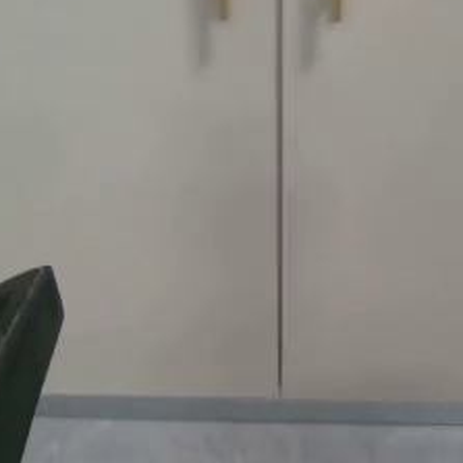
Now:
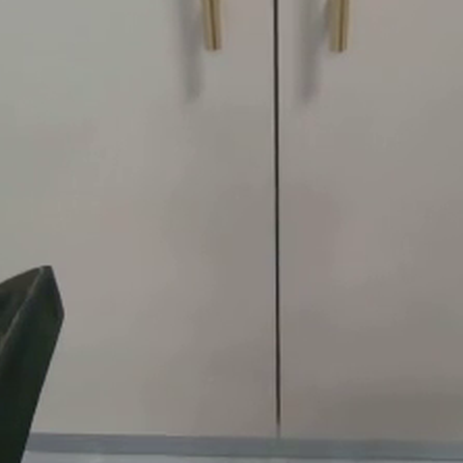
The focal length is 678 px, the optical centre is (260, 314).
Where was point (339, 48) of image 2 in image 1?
[337, 19]
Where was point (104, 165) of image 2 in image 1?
[121, 131]
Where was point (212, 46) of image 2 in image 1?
[223, 17]
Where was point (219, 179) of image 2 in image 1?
[226, 145]
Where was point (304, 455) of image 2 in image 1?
[304, 421]
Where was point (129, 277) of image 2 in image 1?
[142, 239]
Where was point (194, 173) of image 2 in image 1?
[203, 139]
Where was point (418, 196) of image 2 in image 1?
[409, 161]
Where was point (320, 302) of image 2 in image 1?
[319, 264]
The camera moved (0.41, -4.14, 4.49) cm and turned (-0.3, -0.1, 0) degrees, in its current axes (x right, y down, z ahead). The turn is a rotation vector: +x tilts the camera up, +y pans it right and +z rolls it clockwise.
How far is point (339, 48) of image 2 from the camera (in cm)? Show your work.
Same point in image 1: (337, 19)
Lens distortion: small
Corrected for the turn = (337, 19) rotated by (0.3, 0.1, 0) degrees = (338, 15)
Shift in y = 15 − 48 = -33 px
Pixels from centre = 15 − 314 = -299 px
Depth = (focal length × move down − pixels from centre × move ahead) ÷ shift = (678 × (-4.14) − (-299) × 4.49) ÷ (-33) = (-2806.92 − (-1342.51)) ÷ (-33) = -1464.41 ÷ (-33) = 44.4 cm
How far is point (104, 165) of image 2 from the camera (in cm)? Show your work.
Same point in image 1: (121, 131)
Lens distortion: small
Corrected for the turn = (121, 131) rotated by (0.3, 0.1, 0) degrees = (122, 127)
Shift in y = 127 − 165 = -38 px
Pixels from centre = 127 − 314 = -187 px
Depth = (focal length × move down − pixels from centre × move ahead) ÷ shift = (678 × (-4.14) − (-187) × 4.49) ÷ (-38) = (-2806.92 − (-839.63)) ÷ (-38) = -1967.29 ÷ (-38) = 51.8 cm
